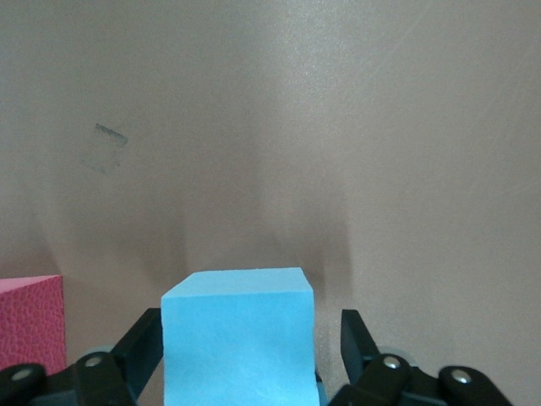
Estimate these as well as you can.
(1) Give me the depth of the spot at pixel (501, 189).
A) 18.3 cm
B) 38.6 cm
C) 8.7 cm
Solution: A) 18.3 cm
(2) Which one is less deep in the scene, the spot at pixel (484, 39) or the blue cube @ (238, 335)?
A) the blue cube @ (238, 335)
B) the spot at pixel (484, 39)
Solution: A) the blue cube @ (238, 335)
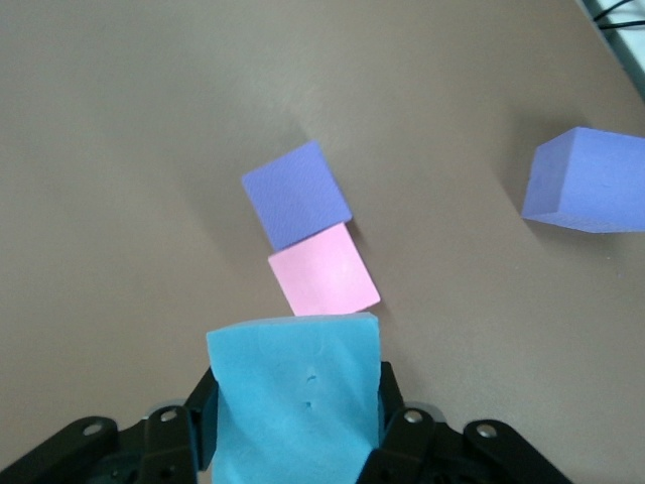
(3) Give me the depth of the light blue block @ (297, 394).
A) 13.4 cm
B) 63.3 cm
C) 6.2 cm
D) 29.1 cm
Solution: A) 13.4 cm
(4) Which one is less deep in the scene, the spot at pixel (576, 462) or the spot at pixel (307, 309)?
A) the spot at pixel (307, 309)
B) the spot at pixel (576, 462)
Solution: A) the spot at pixel (307, 309)
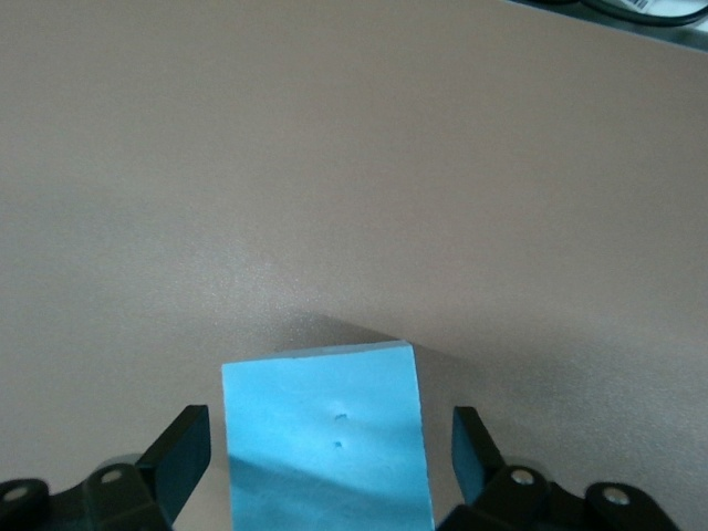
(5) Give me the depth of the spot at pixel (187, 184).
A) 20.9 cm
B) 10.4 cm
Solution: A) 20.9 cm
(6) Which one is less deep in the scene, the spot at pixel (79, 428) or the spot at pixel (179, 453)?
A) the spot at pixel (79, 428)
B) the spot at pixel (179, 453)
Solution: B) the spot at pixel (179, 453)
